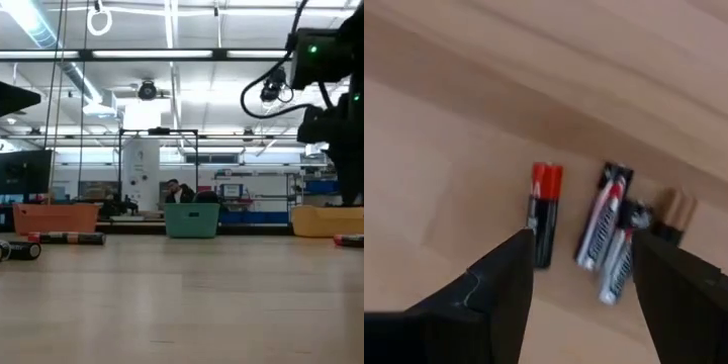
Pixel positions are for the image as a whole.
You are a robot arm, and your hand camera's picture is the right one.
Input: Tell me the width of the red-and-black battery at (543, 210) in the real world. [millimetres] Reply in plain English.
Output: I'd say 13mm.
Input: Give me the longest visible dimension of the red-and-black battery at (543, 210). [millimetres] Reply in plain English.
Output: 49mm, roughly.
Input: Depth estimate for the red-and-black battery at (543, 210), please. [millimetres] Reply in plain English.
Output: It's roughly 149mm from the lens.
